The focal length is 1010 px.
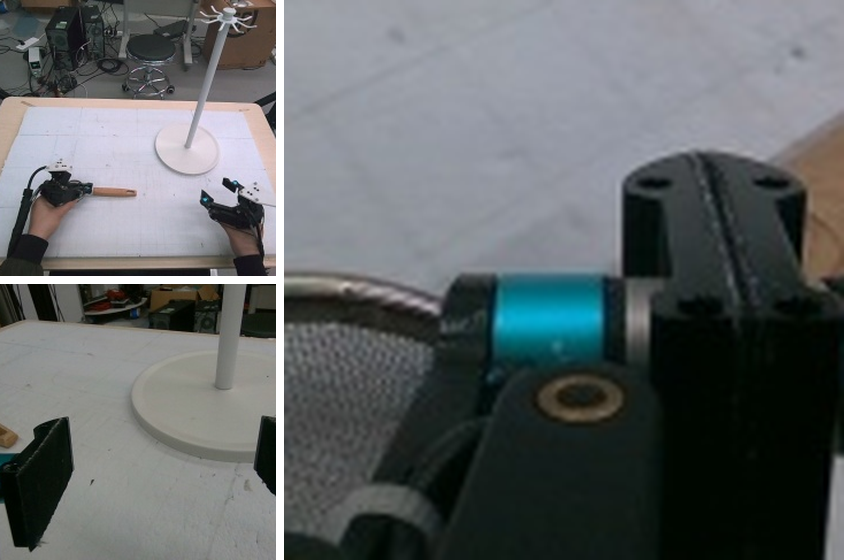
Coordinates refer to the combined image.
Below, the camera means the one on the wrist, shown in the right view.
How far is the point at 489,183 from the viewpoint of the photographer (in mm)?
129

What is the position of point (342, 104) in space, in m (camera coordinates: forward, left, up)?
(0.128, 0.028, 0.022)

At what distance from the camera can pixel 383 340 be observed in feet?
0.346

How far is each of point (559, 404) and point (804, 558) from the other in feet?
0.086

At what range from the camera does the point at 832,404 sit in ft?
0.233

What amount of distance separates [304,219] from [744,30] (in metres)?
0.076

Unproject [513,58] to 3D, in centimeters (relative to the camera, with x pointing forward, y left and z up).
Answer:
(13.9, 0.7, 3.1)

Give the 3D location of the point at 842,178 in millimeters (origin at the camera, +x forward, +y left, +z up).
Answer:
(118, -33, 12)

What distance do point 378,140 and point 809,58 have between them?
0.236 ft

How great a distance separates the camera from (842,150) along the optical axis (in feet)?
0.405

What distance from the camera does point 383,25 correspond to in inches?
5.30

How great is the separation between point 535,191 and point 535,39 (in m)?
0.025

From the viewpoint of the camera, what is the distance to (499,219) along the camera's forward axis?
0.128m

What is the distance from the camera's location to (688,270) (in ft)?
0.236

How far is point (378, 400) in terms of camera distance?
10.3 cm

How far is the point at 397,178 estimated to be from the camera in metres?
0.126

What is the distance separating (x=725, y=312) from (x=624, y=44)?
3.44 inches
